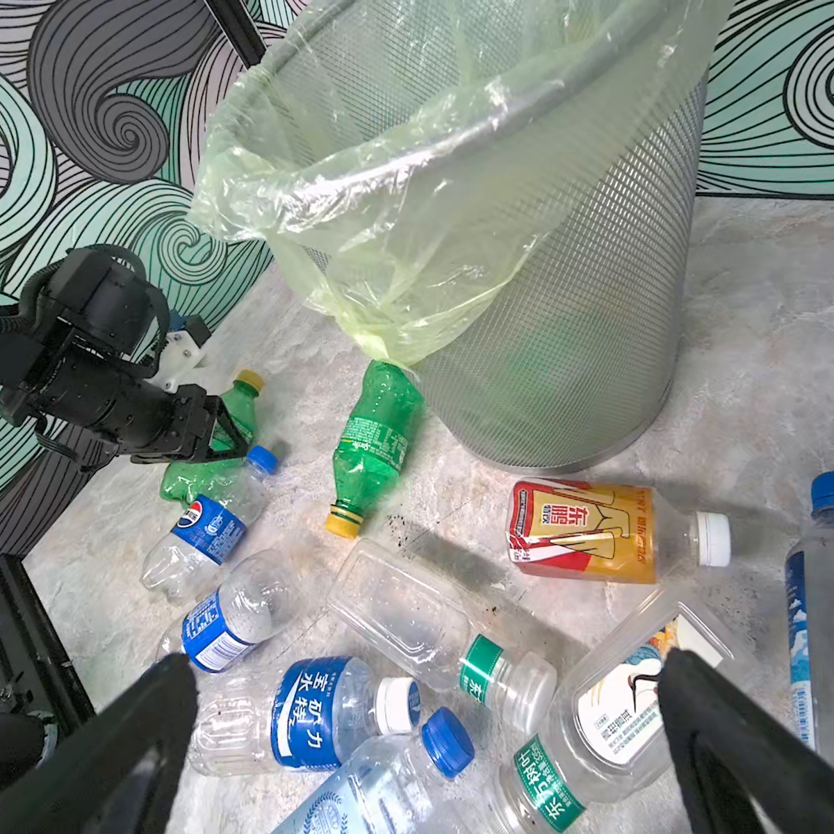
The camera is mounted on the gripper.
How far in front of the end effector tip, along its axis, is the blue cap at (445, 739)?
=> Looks like 10.6 centimeters.
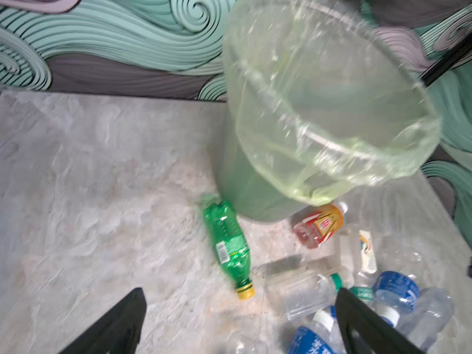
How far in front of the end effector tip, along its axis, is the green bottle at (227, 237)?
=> Looks like 20.5 centimeters.
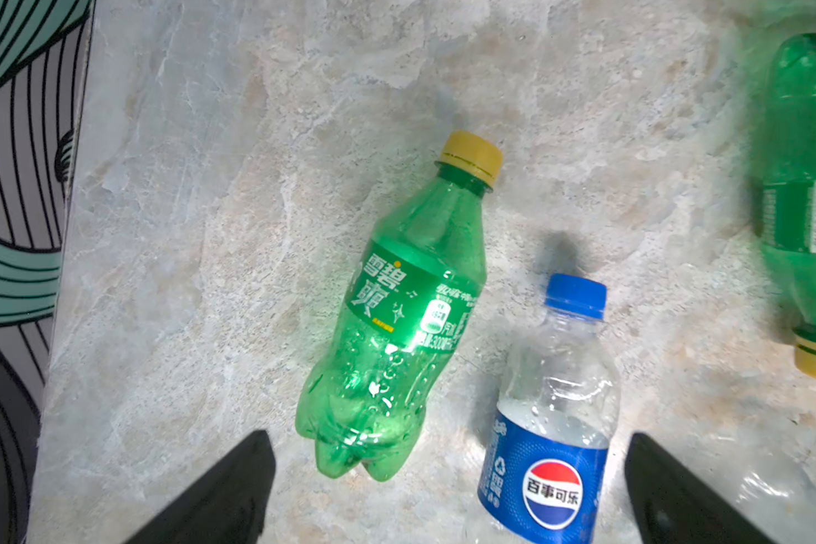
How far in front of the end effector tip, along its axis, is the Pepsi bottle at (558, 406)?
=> Looks like 5.8 centimeters.
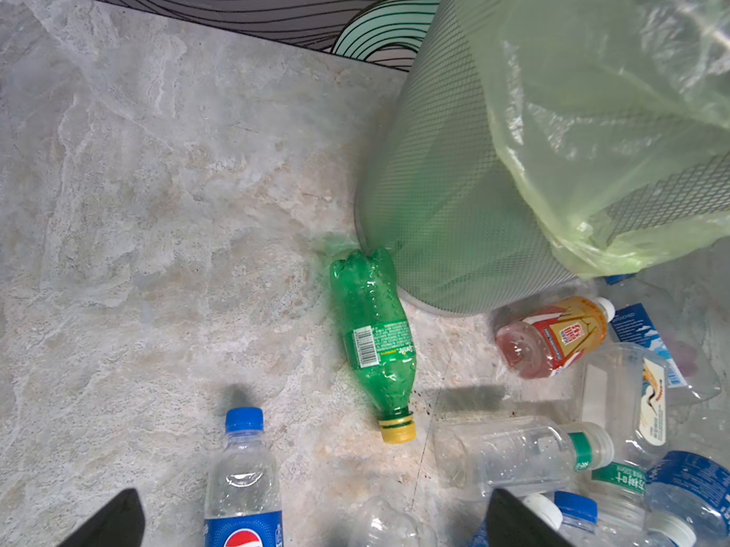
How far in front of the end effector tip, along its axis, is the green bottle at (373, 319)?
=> Looks like 20.7 centimeters.
